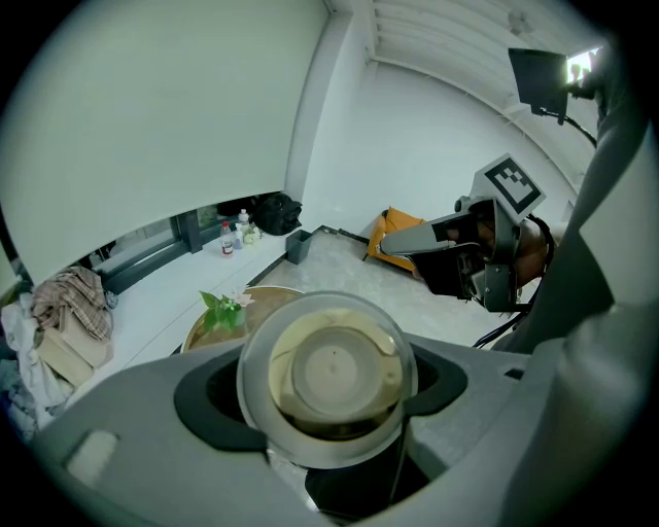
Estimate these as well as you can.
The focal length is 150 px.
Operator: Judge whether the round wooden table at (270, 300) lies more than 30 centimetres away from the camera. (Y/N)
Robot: Y
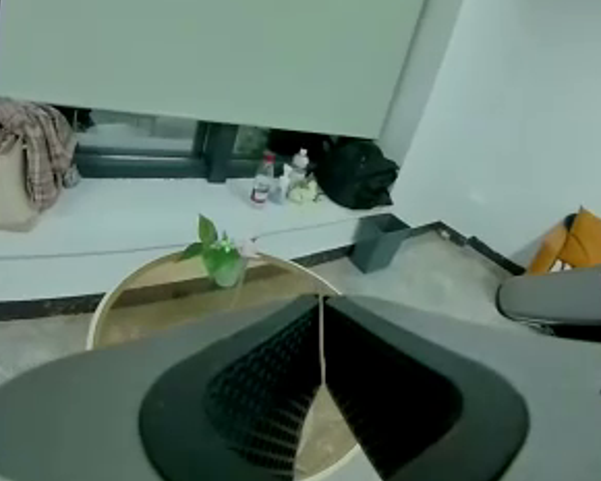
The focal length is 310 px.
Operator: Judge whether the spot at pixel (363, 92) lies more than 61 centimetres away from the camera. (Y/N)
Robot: Y
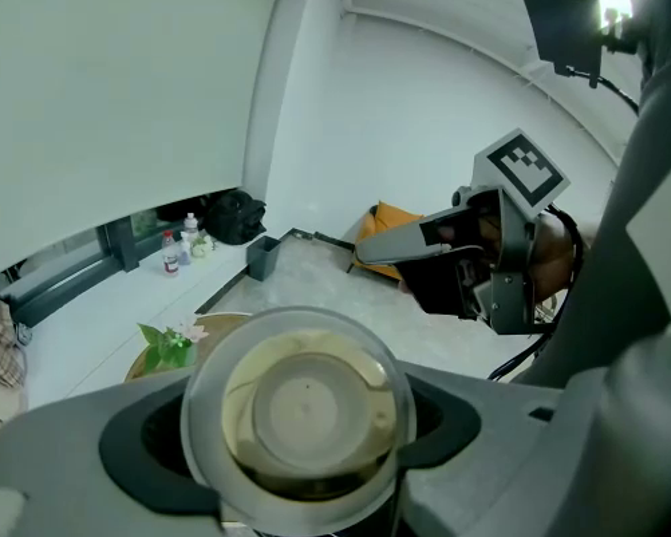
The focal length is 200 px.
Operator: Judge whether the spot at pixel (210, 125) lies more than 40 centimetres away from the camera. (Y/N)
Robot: Y
